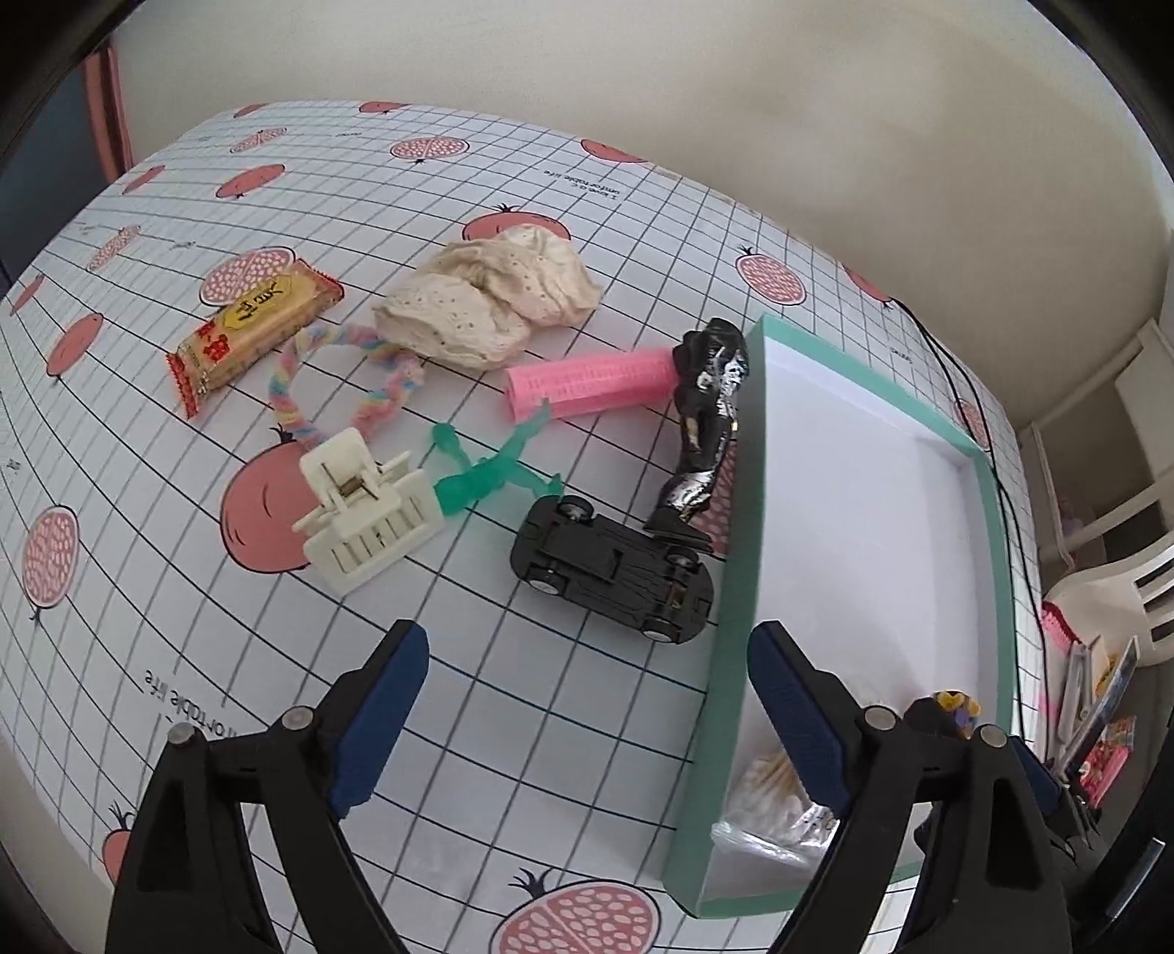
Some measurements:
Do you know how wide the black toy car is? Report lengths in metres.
0.034 metres
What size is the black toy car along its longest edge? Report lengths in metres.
0.075 metres
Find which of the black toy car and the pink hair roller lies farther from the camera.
the pink hair roller
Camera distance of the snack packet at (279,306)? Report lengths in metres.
0.169 metres
